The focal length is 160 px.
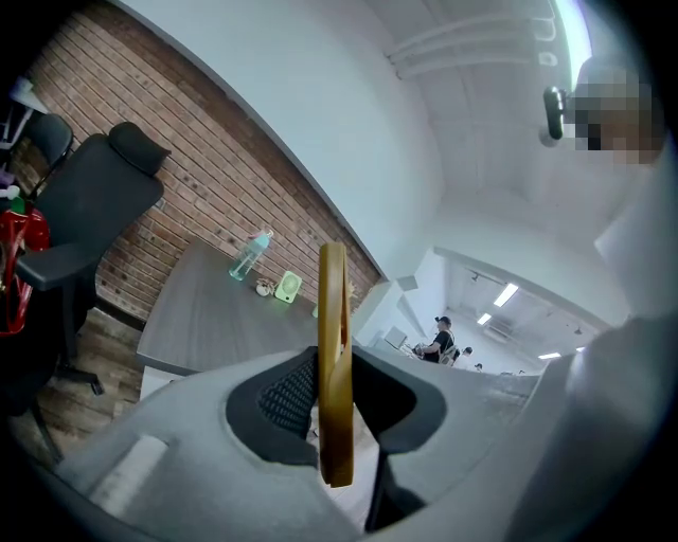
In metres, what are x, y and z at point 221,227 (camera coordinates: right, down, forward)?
(-0.654, -0.240, 0.780)

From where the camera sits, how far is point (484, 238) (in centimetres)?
147.7

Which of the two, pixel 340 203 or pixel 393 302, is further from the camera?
pixel 393 302

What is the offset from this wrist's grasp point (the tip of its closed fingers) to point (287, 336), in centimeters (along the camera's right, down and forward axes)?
(-19.0, 19.4, 43.9)

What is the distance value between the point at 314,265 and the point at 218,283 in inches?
32.22

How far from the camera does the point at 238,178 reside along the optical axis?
738 millimetres

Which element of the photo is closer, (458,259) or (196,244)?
(196,244)

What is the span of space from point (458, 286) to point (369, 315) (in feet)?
13.07

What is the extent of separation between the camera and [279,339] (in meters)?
0.48

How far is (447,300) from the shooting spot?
531.2 cm

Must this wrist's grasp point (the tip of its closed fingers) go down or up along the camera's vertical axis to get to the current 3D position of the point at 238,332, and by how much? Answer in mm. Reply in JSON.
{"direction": "down", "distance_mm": 115}

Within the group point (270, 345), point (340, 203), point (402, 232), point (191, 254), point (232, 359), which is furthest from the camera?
point (402, 232)

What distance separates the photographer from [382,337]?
246.0cm

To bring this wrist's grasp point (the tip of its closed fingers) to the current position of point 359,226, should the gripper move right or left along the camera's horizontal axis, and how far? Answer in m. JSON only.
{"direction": "right", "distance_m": 0.173}

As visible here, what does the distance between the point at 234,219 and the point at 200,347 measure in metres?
0.80

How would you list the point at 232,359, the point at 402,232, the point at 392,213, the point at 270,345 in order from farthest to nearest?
the point at 402,232
the point at 392,213
the point at 270,345
the point at 232,359

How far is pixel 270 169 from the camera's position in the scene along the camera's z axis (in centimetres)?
82.3

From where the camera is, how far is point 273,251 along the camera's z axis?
1.04 m

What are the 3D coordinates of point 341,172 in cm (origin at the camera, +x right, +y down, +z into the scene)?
(3.1, -64.8, 96.8)

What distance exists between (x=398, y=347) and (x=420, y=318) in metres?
1.45

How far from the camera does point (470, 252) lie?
152.6cm

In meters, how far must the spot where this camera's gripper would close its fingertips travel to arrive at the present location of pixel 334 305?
0.03

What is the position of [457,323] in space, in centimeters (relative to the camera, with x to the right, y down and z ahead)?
(468.3, 212.4, 520.7)

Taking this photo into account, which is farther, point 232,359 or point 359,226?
point 359,226

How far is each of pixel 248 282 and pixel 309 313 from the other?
0.45 m

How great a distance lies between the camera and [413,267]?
1.76 metres

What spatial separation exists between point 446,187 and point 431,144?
2.717 feet
